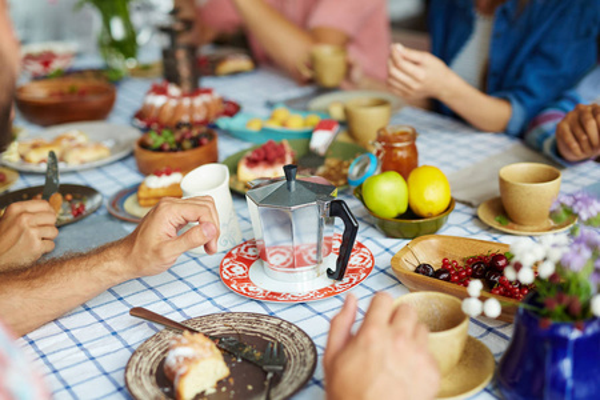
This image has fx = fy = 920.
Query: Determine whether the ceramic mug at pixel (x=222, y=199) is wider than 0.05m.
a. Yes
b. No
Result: a.
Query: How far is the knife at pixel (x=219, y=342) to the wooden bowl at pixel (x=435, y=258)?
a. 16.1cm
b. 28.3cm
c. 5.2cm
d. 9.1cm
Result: b.
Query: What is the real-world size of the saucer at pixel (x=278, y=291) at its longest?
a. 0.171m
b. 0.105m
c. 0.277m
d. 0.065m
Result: a.
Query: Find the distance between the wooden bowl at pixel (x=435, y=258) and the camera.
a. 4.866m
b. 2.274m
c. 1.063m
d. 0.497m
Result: c.
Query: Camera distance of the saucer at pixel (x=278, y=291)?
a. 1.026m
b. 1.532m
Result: a.
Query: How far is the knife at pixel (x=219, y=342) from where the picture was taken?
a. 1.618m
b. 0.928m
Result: b.
